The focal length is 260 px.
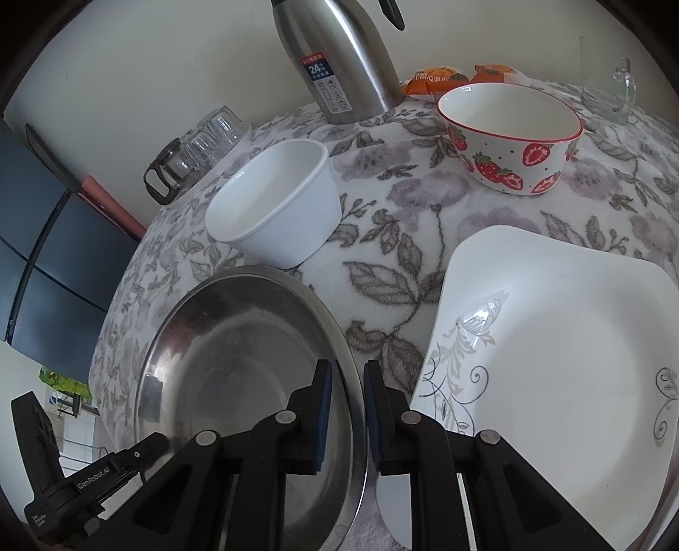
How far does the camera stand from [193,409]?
18.8cm

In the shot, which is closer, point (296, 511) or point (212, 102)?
point (296, 511)

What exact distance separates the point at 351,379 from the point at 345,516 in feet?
0.214

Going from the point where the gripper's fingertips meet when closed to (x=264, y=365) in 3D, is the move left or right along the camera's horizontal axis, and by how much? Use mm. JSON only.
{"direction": "left", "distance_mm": 58}

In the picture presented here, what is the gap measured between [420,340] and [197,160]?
51.2 cm

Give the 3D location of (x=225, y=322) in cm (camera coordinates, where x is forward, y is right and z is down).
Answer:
(20.4, -10.1, 2.0)

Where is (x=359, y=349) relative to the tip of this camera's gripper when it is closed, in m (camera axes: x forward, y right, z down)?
(0.025, 0.008, -0.006)

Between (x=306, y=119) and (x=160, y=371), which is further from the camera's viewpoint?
(x=306, y=119)

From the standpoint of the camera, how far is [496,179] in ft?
0.482

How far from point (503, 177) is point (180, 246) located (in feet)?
1.334

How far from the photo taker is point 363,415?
0.344 ft

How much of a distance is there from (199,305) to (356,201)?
163 mm

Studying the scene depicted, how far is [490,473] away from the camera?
4.9cm

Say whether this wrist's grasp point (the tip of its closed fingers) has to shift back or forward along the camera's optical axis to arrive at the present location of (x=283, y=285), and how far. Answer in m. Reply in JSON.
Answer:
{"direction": "forward", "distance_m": 0.026}

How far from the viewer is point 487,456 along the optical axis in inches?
2.19

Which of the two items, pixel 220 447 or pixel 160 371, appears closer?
pixel 220 447

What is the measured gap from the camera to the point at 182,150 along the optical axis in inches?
14.79

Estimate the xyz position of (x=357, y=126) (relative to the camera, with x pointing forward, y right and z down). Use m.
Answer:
(0.287, 0.017, -0.225)

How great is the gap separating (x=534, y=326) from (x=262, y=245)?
0.175m

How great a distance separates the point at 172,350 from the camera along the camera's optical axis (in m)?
0.205

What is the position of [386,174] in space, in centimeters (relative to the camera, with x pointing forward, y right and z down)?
(21.6, 3.8, -11.3)

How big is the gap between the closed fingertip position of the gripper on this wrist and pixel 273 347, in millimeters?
72

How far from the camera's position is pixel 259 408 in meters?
0.166

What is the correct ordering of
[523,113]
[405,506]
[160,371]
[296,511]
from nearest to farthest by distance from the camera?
[405,506]
[296,511]
[523,113]
[160,371]

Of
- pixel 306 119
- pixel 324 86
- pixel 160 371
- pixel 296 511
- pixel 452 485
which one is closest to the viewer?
pixel 452 485

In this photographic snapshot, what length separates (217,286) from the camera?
0.190 metres

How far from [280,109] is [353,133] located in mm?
327
